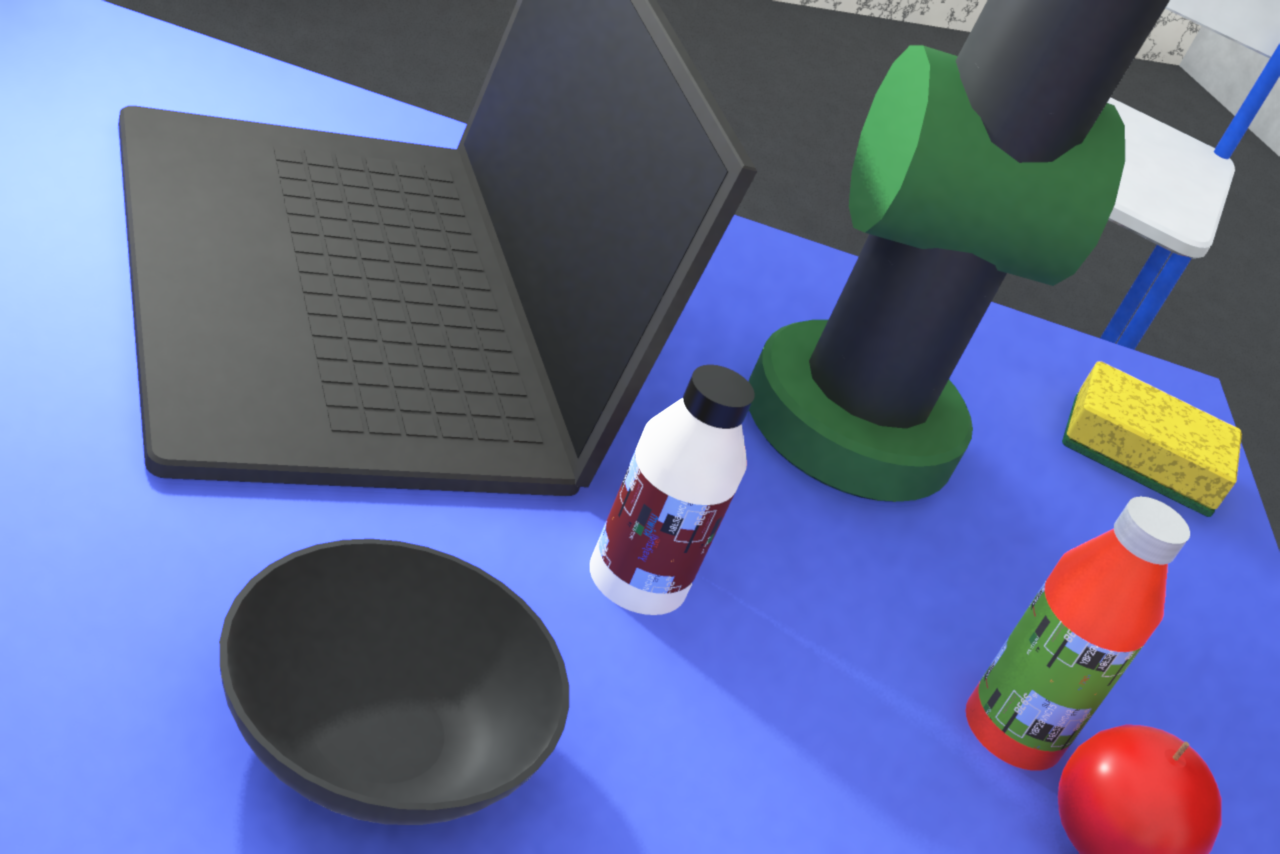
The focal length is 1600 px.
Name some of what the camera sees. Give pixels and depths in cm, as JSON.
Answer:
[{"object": "bottle", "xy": [1077, 638], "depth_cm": 72.7}]

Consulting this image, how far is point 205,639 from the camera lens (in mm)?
677

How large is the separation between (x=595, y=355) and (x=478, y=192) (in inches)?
8.86

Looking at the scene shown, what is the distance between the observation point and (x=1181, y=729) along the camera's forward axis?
0.84 m

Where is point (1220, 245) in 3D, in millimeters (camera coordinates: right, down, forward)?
(1293, -404, 3558)

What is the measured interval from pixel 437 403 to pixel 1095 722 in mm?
376

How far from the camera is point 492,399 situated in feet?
2.78

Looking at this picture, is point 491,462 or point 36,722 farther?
point 491,462

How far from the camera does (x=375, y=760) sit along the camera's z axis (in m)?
0.65

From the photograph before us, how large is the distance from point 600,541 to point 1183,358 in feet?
8.34

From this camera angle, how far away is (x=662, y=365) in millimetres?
945

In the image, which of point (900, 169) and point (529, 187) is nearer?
point (900, 169)

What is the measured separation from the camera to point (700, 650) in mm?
768

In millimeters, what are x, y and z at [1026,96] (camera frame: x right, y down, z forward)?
(188, -160, 775)

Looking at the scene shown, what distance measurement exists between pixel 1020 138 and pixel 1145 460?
0.977 feet

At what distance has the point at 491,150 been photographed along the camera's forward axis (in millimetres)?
986

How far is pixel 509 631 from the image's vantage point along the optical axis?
69.2cm

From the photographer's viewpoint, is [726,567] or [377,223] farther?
[377,223]
